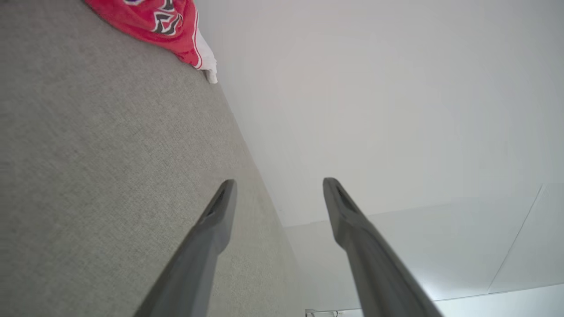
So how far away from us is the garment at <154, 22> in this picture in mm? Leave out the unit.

189

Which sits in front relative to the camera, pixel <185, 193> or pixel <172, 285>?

pixel <172, 285>

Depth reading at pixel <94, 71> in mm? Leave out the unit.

157

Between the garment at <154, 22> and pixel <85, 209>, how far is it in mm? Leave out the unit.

162

